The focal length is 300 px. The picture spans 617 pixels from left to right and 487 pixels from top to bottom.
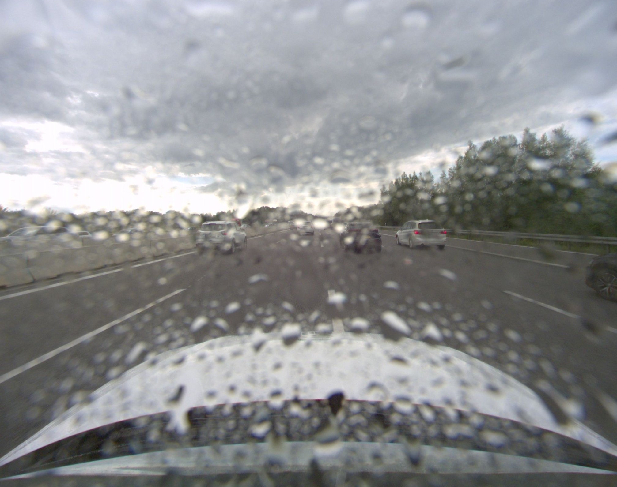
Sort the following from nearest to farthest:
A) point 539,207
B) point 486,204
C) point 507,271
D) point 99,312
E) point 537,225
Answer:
point 99,312 → point 507,271 → point 537,225 → point 539,207 → point 486,204

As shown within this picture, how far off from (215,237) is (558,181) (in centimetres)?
2508

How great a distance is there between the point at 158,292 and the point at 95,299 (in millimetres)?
1208

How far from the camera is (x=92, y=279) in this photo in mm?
8670

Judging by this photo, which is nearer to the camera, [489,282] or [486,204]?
[489,282]

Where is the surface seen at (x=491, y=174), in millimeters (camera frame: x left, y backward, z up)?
(-15977, -25786, 5953)

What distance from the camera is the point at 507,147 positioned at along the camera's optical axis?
25509mm

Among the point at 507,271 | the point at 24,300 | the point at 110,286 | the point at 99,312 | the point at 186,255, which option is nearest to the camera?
the point at 99,312

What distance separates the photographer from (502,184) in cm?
2589

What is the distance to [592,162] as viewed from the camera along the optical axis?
925 inches

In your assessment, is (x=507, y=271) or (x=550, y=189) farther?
(x=550, y=189)

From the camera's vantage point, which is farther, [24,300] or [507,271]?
[507,271]

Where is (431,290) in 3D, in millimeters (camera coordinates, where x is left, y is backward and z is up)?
(-2674, -6620, -1005)

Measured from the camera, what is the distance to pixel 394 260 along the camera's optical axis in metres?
12.7

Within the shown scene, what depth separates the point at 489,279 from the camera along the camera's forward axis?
792cm

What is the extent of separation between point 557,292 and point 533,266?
440 cm

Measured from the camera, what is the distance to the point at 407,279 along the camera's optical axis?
8.05 m

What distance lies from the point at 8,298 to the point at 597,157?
33166mm

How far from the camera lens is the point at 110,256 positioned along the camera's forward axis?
454 inches

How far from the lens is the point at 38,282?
845 centimetres

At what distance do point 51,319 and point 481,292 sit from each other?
808 cm

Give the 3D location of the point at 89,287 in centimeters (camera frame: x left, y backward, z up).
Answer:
(554, -755, -108)

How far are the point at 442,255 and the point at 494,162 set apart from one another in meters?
18.0
